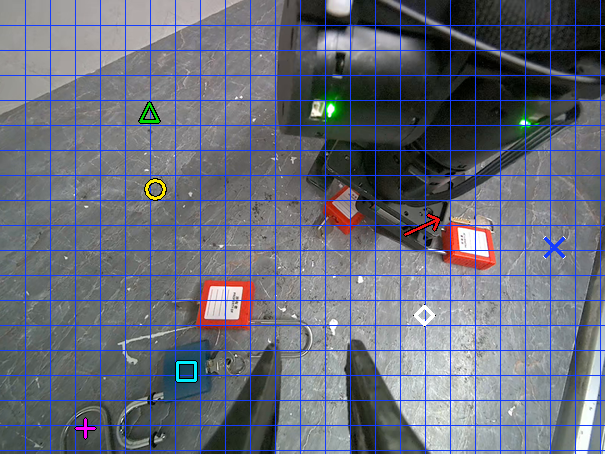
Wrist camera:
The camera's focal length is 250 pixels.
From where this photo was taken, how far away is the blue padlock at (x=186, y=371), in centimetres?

21.8 cm.

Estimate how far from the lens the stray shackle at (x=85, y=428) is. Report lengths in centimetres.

21.6 cm.

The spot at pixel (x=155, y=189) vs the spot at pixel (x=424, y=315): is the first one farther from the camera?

Yes.

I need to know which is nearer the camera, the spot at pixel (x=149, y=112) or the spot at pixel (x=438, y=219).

The spot at pixel (x=438, y=219).

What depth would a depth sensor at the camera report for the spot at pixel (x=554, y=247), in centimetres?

28.2 cm.

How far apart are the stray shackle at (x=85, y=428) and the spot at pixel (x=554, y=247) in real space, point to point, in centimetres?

48.5 cm.

